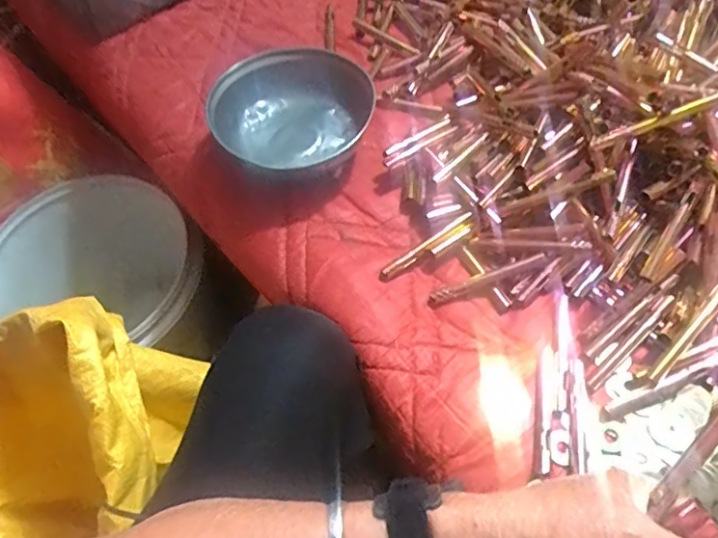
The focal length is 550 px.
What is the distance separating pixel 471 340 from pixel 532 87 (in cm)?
23.5

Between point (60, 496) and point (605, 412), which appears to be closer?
point (605, 412)

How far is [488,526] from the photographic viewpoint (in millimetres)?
263

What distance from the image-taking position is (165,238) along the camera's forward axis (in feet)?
3.06

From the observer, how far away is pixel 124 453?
15.90 inches

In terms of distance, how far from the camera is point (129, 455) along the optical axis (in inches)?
16.10

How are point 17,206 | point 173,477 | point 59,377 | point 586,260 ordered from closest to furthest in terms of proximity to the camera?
point 173,477 → point 586,260 → point 59,377 → point 17,206

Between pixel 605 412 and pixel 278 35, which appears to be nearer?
pixel 605 412

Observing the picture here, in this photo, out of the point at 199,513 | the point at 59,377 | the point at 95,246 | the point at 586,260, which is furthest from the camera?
the point at 95,246

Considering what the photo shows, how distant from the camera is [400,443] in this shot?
380 millimetres

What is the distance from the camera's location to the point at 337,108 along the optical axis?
1.683 feet

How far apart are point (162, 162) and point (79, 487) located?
0.37 meters

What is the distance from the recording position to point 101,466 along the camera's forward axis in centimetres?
40.0

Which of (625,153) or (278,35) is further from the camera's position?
(278,35)

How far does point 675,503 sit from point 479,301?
18.8cm

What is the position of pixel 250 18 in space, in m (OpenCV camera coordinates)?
(-0.123, -0.283, 0.620)

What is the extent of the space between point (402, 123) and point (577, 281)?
0.698ft

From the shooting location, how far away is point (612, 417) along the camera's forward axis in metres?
0.37

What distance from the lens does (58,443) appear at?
0.57m

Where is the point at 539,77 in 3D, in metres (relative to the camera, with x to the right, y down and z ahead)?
(0.157, -0.167, 0.477)

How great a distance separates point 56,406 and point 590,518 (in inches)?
19.41

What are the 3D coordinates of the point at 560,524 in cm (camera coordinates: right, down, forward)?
(9.2, 11.7, 25.1)

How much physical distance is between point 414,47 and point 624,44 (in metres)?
0.21
